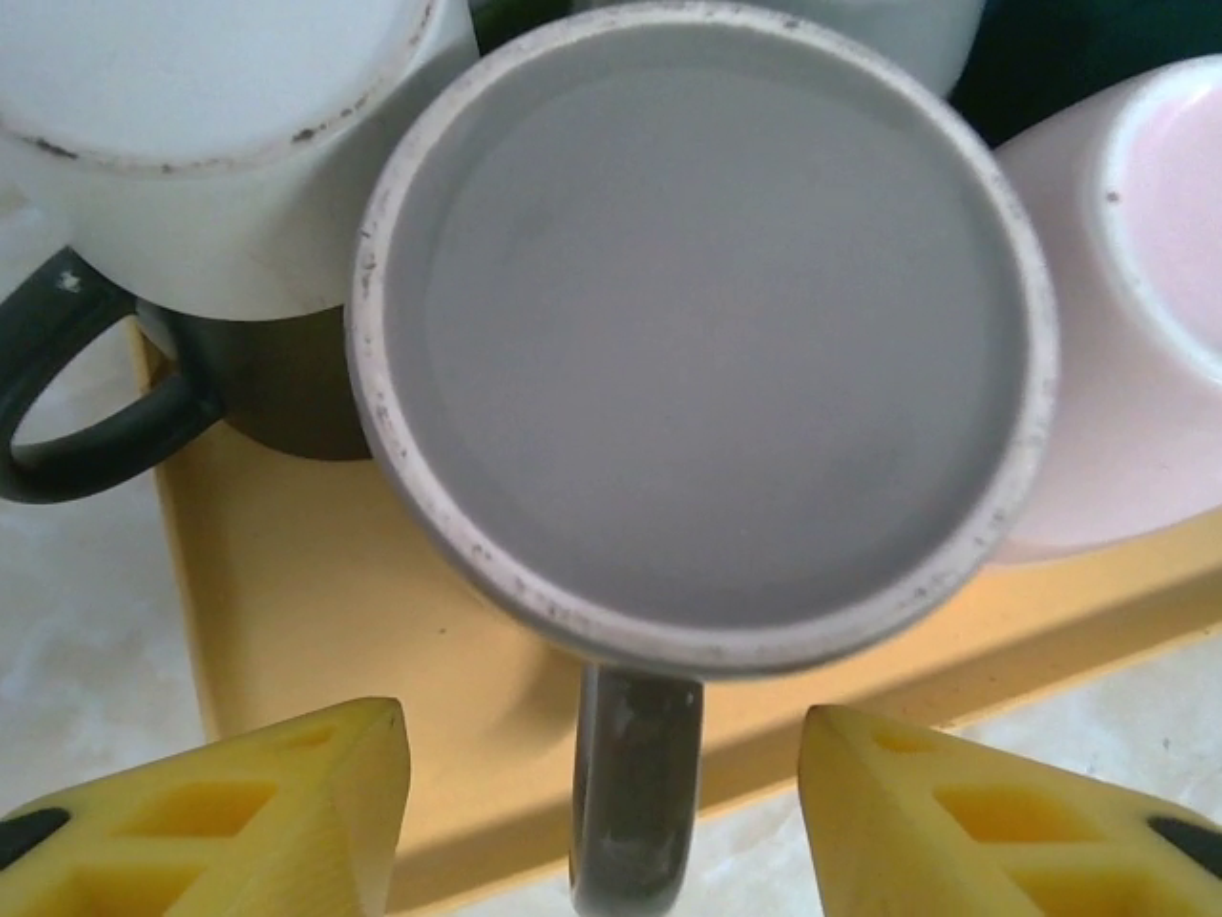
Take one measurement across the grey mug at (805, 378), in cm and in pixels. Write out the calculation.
True size ≈ 7.1 cm
Opposite edges: (438, 542), (1045, 271)
Size in pixels = √((1045 - 438)² + (542 - 271)²) = 665 px
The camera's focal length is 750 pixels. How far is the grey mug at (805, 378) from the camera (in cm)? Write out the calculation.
Depth = focal length · true size / size in pixels = 750 · 7.1 / 665 = 8.0 cm
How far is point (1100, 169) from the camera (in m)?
0.098
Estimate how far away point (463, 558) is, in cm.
7.0
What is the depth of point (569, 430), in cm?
7.4
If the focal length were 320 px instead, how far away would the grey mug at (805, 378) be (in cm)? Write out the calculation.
Depth = focal length · true size / size in pixels = 320 · 7.1 / 665 = 3.4 cm
